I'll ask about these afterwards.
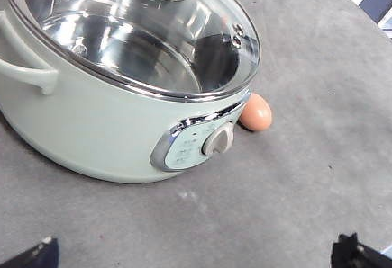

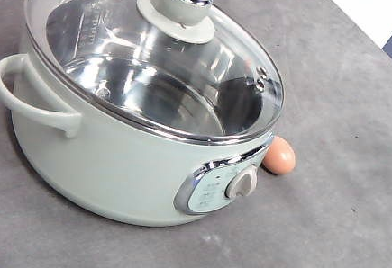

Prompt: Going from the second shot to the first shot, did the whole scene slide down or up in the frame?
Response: up

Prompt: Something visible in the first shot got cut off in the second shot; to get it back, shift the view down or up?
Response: down

